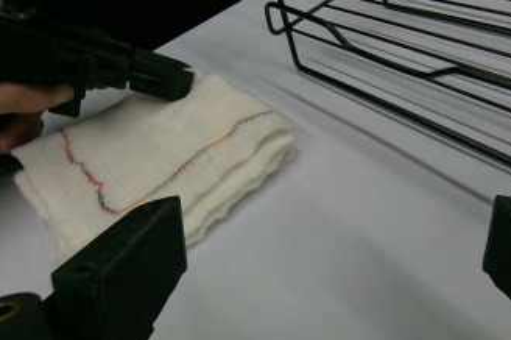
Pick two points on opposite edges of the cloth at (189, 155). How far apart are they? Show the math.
Physical size ≈ 15.0 cm
Endpoints: (47, 224), (276, 114)
Size in pixels = sqrt((276 - 47)^2 + (224 - 114)^2) = 254 px
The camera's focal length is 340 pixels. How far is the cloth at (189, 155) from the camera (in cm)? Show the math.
Depth = focal length * physical size / size in pixels = 340 * 15.0 / 254 = 20.1 cm
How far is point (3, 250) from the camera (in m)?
0.21
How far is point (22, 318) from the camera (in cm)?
5.2
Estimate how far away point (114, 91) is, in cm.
29.8
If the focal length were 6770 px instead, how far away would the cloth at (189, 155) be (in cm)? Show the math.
Depth = focal length * physical size / size in pixels = 6770 * 15.0 / 254 = 399.8 cm
